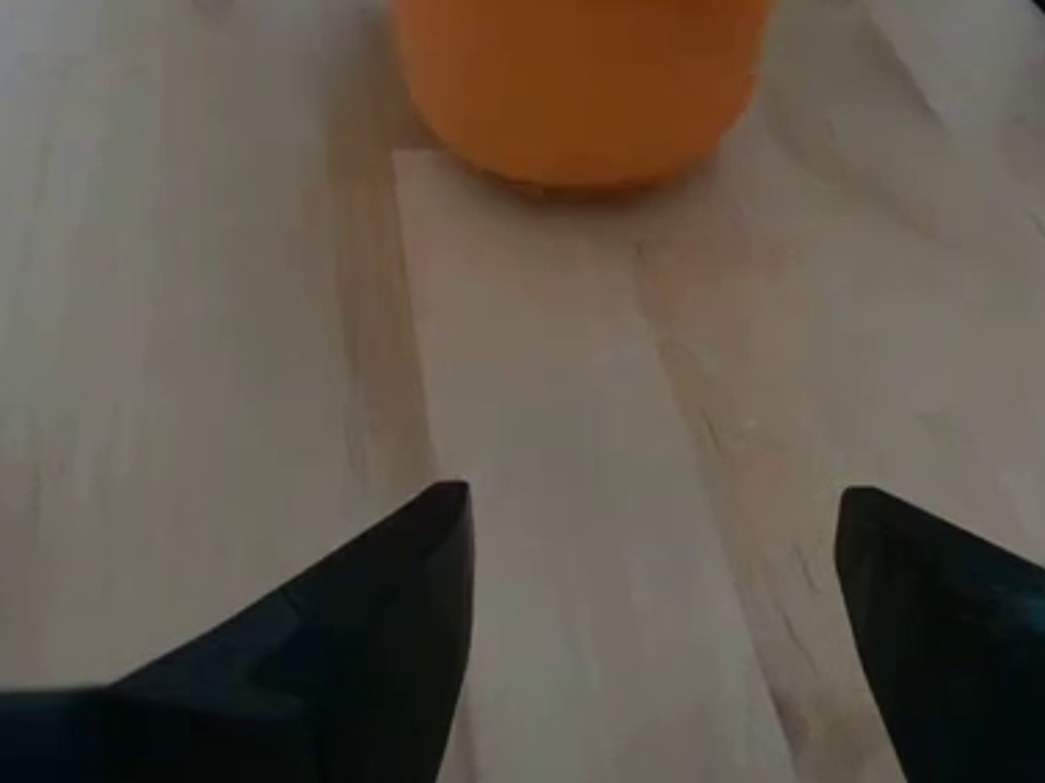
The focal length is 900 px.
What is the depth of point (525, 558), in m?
0.146
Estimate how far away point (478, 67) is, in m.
0.164
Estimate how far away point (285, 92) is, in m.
0.210
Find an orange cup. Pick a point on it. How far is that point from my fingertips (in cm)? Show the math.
Where the fingertips would meet: at (677, 538), depth ≈ 11.0 cm
Orange cup: at (577, 56), depth ≈ 15.7 cm
Forward = object depth - fingertip depth = 15.7 - 11.0 = 4.7 cm
Right of the fingertips ≈ -1.3 cm
Down from the fingertips ≈ -7.6 cm
Straight-line distance = √(forward² + right² + down²) = √(4.7² + (-1.3)² + (-7.6)²) = 9.0 cm
